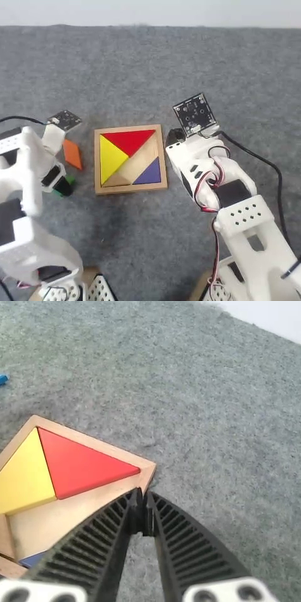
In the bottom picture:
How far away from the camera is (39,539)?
21.3 centimetres

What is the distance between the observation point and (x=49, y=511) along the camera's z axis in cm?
22.3

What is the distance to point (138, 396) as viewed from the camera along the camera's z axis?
290 millimetres

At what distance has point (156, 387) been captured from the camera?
0.297 m

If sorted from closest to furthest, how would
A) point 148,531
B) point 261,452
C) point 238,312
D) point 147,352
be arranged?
point 148,531, point 261,452, point 147,352, point 238,312

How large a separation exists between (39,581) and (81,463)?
0.164m

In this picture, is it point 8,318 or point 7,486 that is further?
point 8,318

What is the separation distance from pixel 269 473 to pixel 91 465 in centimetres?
16.0

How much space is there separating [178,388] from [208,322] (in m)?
0.120

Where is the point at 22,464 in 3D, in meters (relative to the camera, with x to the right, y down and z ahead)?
(-0.103, 0.011, 0.234)

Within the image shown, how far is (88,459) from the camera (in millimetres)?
240

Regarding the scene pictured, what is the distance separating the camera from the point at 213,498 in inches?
9.43

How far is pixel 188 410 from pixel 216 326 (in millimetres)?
140

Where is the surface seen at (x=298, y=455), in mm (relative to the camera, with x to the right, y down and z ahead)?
(144, 4, 269)

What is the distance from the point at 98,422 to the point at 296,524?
0.197 m

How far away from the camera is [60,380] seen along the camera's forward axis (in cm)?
29.2

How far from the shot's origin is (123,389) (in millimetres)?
292

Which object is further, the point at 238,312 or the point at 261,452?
the point at 238,312

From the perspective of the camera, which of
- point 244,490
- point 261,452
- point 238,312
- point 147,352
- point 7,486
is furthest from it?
point 238,312

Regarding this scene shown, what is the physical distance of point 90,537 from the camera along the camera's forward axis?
3.82 inches

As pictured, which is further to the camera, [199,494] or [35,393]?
[35,393]

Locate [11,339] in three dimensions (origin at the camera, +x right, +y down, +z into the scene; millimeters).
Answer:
(-150, -121, 315)

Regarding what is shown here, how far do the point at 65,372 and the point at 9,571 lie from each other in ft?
0.632
